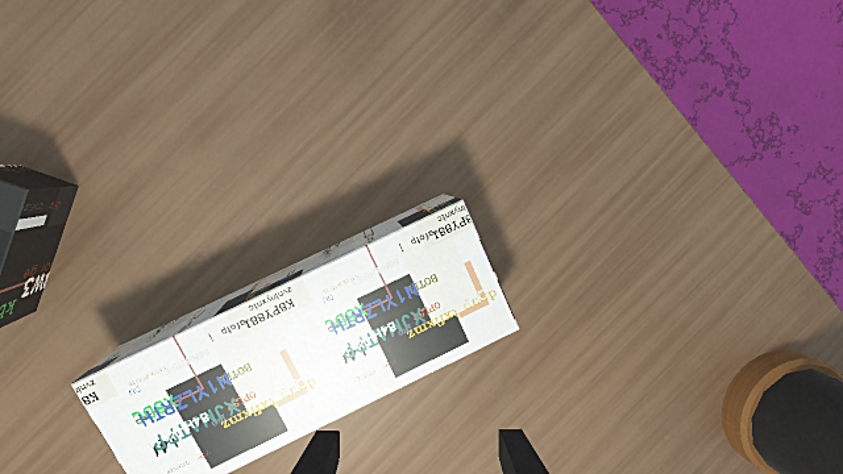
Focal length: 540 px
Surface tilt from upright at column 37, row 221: 0 degrees
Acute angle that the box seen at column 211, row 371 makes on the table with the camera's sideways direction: 25 degrees
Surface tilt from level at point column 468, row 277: 0 degrees
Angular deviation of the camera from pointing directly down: 11 degrees
